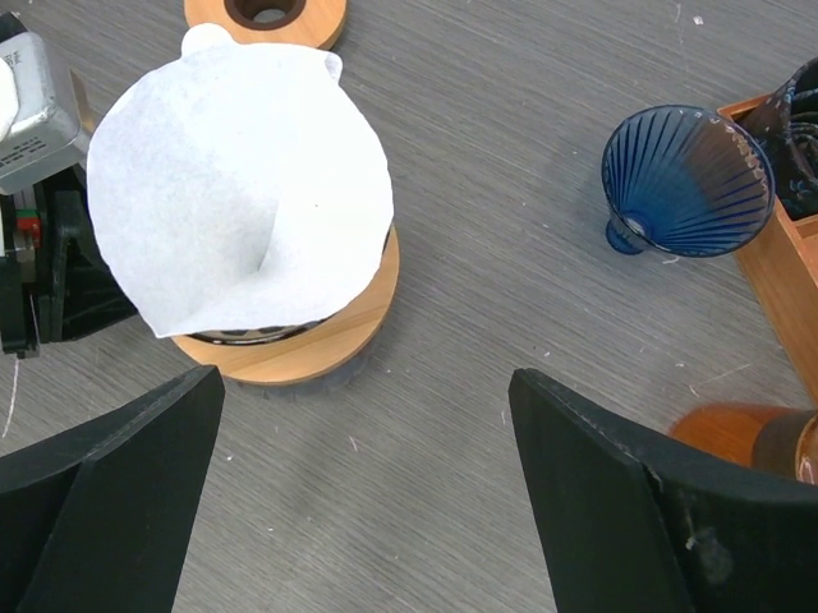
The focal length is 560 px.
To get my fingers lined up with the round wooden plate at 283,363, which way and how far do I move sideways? Around 1.5 in left.
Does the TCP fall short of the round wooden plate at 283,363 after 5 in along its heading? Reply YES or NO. NO.
